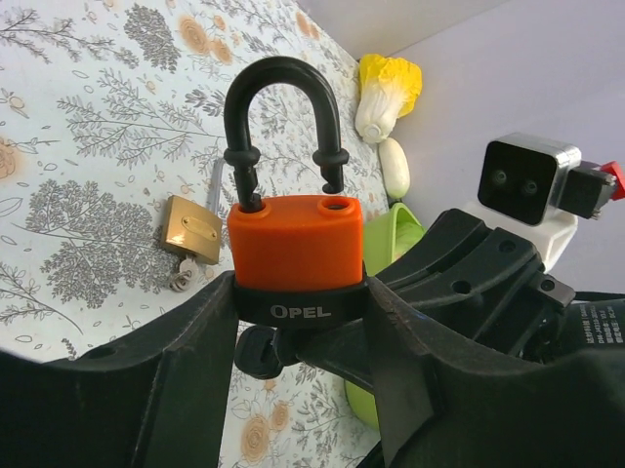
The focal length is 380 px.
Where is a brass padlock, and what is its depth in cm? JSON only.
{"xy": [189, 228], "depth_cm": 32.3}
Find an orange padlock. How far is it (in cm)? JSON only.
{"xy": [296, 239], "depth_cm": 11.7}
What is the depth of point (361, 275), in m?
0.131
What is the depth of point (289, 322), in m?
0.129
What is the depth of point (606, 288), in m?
0.637
